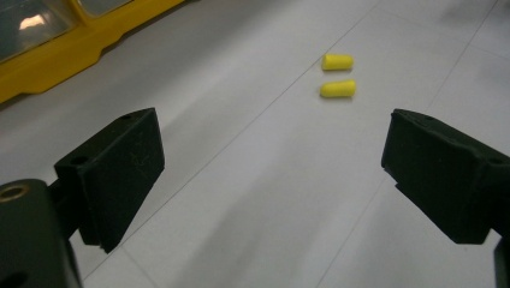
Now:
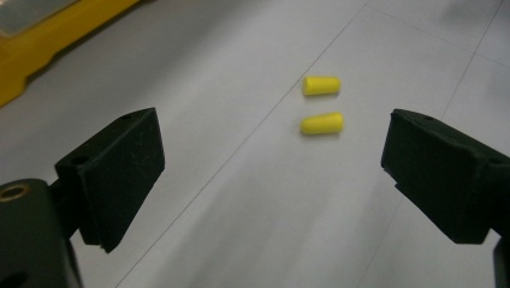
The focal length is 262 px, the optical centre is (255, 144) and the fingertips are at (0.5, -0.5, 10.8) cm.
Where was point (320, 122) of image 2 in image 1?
[337, 86]
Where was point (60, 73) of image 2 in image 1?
[126, 49]
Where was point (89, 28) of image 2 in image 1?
[152, 15]
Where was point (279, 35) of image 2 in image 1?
[302, 26]
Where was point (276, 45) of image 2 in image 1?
[299, 33]
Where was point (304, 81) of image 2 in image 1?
[324, 57]
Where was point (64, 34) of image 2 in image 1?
[134, 17]
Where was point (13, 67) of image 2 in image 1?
[95, 40]
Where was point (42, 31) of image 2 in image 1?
[119, 14]
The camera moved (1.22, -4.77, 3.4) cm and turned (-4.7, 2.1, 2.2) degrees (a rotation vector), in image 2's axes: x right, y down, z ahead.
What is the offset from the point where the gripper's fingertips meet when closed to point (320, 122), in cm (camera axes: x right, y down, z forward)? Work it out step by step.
Match in image 1: (337, 86)
Lens distortion: small
Without the rotation = (337, 86) rotated by (4.7, -2.1, -2.2) degrees = (326, 61)
Disparity in y = 61 − 122 = -61 px
Pixels from centre = 61 − 144 = -83 px
Depth = (focal length × move down − pixels from centre × move ahead) ÷ disparity = (262 × (-4.77) − (-83) × 3.4) ÷ (-61) = (-1249.74 − (-282.2)) ÷ (-61) = -967.54 ÷ (-61) = 15.9 cm
Right of the camera = (x − centre x) × depth ÷ focal length = (320 − 255) × 15.9 ÷ 262 = 3.9 cm
Down from the camera = (y − centre y) × depth ÷ focal length = (122 − 144) × 15.9 ÷ 262 = -1.3 cm
From the fingertips = (right, down, depth) − fingertips = (3.9, -1.3, 15.9) − (0.5, -0.5, 10.8) = (3.4, -0.8, 5.1) cm
Between the fingers? no
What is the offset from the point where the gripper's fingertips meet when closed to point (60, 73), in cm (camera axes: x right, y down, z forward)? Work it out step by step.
Match in image 1: (126, 49)
Lens distortion: small
Without the rotation = (126, 49) rotated by (4.7, -2.1, -2.2) degrees = (105, 27)
Disparity in y = 27 − 73 = -46 px
Pixels from centre = 27 − 144 = -117 px
Depth = (focal length × move down − pixels from centre × move ahead) ÷ disparity = (262 × (-4.77) − (-117) × 3.4) ÷ (-46) = (-1249.74 − (-397.8)) ÷ (-46) = -851.94 ÷ (-46) = 18.5 cm
Right of the camera ≈ -13.9 cm
Down from the camera ≈ -5.1 cm
From the fingertips = (right, down, depth) − fingertips = (-13.9, -5.1, 18.5) − (0.5, -0.5, 10.8) = (-14.4, -4.6, 7.7) cm
Between the fingers? no
